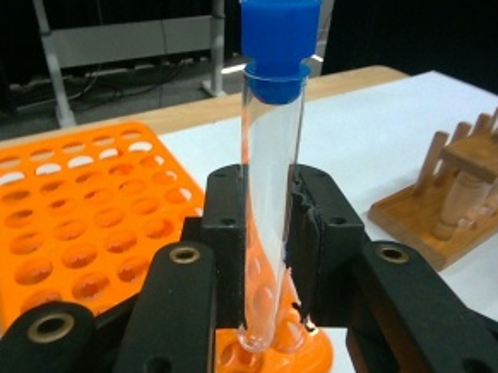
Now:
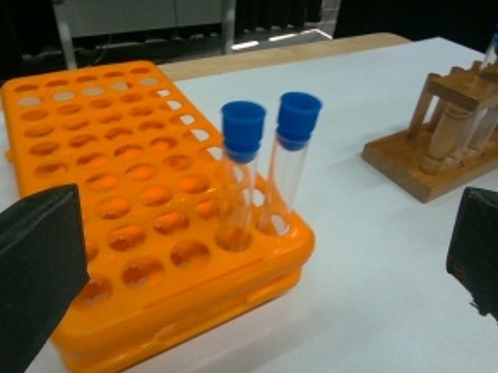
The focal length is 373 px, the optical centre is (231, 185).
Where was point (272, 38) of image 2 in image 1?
hidden
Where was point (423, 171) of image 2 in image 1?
[436, 237]
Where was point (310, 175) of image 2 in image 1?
hidden
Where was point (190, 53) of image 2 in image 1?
[180, 79]
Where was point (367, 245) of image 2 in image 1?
hidden
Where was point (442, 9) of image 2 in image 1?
[429, 34]
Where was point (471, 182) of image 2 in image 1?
[485, 242]
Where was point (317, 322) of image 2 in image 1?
out of view
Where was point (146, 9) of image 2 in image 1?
[135, 38]
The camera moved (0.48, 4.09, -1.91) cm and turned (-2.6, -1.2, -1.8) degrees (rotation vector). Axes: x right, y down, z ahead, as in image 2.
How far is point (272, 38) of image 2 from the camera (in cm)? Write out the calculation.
In image 1: hidden, so can't triangulate
Estimated depth ≈ 237.2 cm
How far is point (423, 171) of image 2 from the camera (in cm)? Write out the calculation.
In image 1: (436, 237)
Lens distortion: small
Without the rotation = (436, 237) rotated by (2.6, 1.2, 1.8) degrees = (444, 227)
Shift in y = 227 − 171 = 56 px
Pixels from centre = 227 − 185 = 42 px
Depth = (focal length × move down − pixels from centre × move ahead) ÷ shift = (373 × 4.09 − 42 × (-1.91)) ÷ 56 = (1525.57 − (-80.22)) ÷ 56 = 1605.79 ÷ 56 = 28.7 cm
